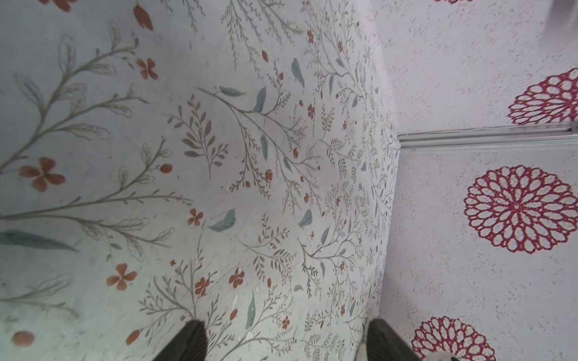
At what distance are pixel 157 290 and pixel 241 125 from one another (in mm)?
131

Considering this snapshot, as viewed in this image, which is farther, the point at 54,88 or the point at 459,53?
the point at 459,53

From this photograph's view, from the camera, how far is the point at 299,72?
0.285 m

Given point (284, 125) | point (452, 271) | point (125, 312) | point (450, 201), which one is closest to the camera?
point (125, 312)

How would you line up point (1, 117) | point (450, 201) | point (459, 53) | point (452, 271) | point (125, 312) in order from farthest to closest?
point (450, 201), point (452, 271), point (459, 53), point (125, 312), point (1, 117)

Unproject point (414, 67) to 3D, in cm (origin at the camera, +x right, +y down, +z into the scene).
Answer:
(27.5, -23.1, 55.0)

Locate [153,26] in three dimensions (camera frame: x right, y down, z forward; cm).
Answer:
(-8.0, -8.5, 15.1)

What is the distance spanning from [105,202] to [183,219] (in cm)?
4.6

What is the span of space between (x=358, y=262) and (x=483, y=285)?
35.4 centimetres

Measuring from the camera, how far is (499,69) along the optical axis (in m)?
0.503

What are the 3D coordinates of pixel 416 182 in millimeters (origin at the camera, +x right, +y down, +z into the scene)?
(385, 8, 740)

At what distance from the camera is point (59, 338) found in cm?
11.3

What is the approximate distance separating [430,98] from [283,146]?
0.520 metres

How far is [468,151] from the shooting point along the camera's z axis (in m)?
0.696

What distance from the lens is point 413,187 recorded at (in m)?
0.739

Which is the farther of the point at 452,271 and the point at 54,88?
the point at 452,271

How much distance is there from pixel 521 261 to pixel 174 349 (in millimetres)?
755

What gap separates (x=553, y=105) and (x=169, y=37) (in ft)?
2.503

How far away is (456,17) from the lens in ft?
1.447

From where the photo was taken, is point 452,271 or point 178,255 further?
point 452,271

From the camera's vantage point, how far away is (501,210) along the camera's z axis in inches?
23.87

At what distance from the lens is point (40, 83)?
4.33 inches

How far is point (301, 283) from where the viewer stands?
301 mm
